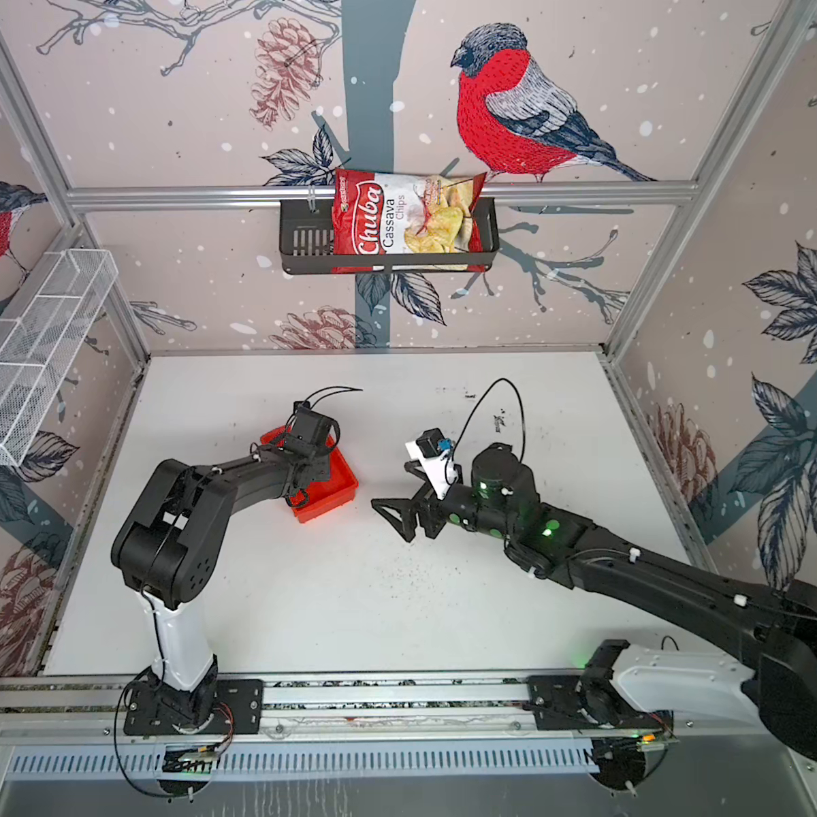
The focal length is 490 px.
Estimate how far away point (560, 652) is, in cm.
80.2
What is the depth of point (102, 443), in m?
1.110
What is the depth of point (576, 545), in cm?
57.0
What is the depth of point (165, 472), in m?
0.538
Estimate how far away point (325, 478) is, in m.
0.908
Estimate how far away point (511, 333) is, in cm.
123.9
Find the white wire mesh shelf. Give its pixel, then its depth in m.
(40, 338), 0.826 m
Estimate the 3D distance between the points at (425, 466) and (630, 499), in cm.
54.9
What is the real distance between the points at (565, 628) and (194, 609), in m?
0.619
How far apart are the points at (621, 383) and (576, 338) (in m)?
0.155
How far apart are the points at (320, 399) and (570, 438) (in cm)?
56.8
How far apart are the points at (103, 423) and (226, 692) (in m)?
0.675
